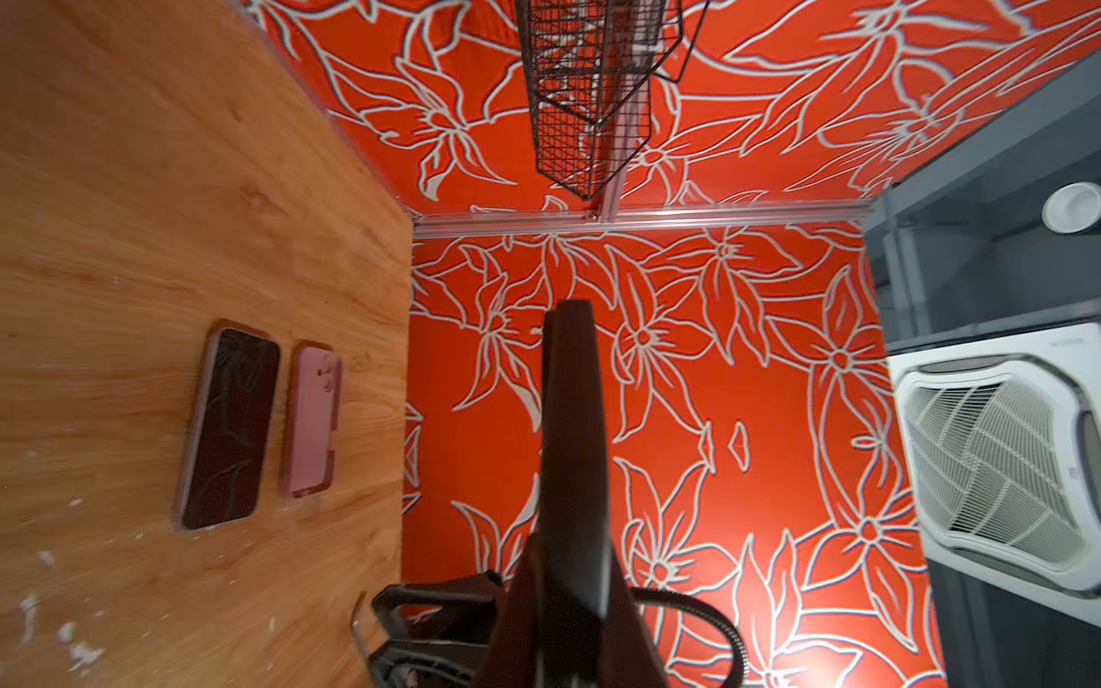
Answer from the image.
What width must the gripper clear to close on the phone near 223,462? In centimeters, please.
=> The phone near 223,462 has a width of 6.4 cm.
What's the distance to the phone near 223,462 from the camera position? In centimeters, please.
=> The distance from the camera to the phone near 223,462 comes out to 31.7 cm.
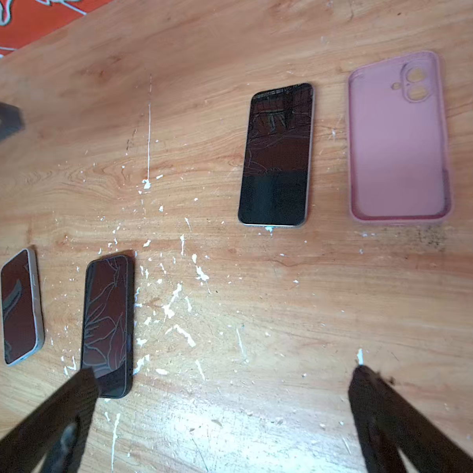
What's the distance to the dark phone case near 120,255 from the camera position? In centimeters, please.
=> The distance from the camera to the dark phone case near 120,255 comes out to 33.1 cm.
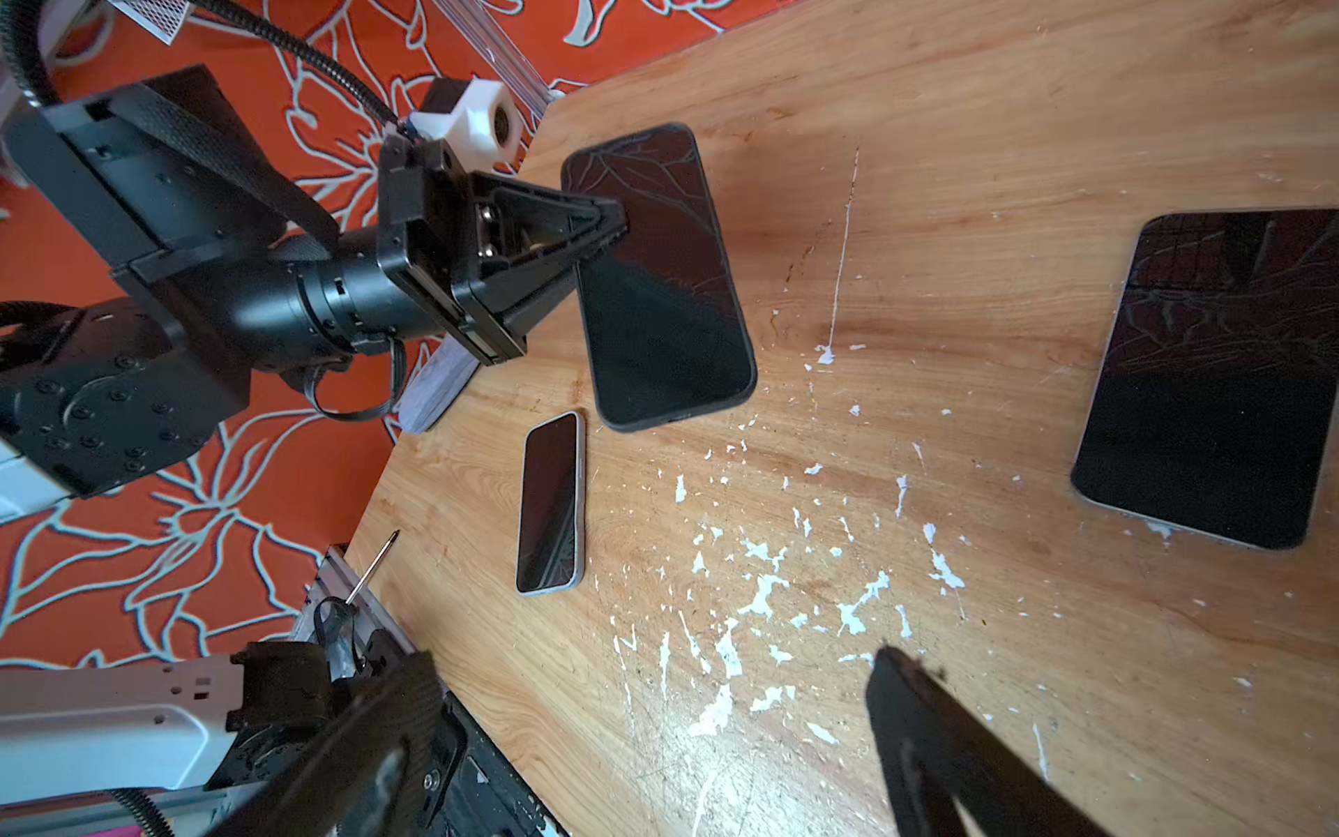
What's the distance to the bare white-edged phone from the camera position? In centimeters, please.
=> The distance from the camera to the bare white-edged phone comes out to 40.6 cm.
